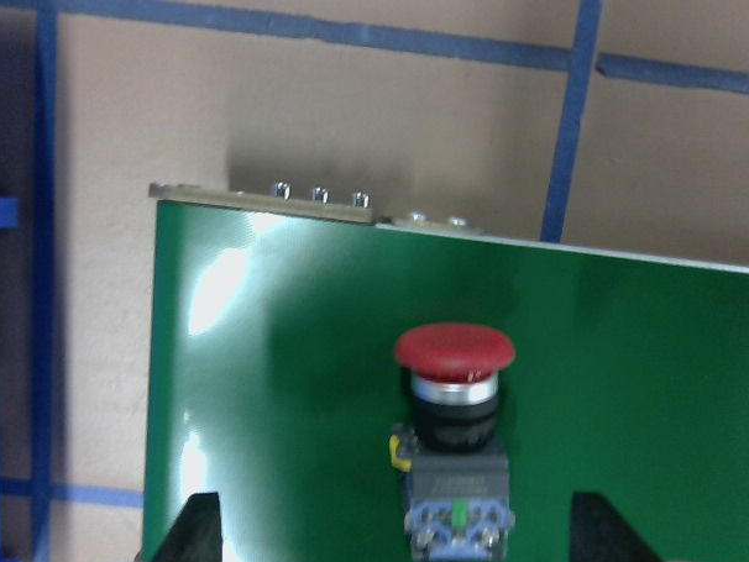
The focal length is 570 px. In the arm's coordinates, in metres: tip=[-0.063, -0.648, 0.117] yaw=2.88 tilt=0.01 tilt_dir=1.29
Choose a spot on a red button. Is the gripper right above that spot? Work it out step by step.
Red button: pixel (445, 352)
Where the gripper would land: (390, 431)
Error right in the image ≈ 0.019 m
Error up in the image ≈ 0.032 m
Image right, in the arm's axes = (cos(yaw), sin(yaw)) = (cos(2.88), sin(2.88)) = (-0.966, 0.259)
Image up, in the arm's axes = (-sin(yaw), cos(yaw)) = (-0.259, -0.966)
Move = error right × image right + error up × image up = 0.019 × (-0.966, 0.259) + 0.032 × (-0.259, -0.966) = (-0.027, -0.026) m
Target = tip + move = (-0.063, -0.648) + (-0.027, -0.026) = (-0.090, -0.674) m
Length of the move = √((-0.027)² + (-0.026)²) = 0.037 m
Lined up (within 0.02 m)? 0.037 ≥ 0.02, so no
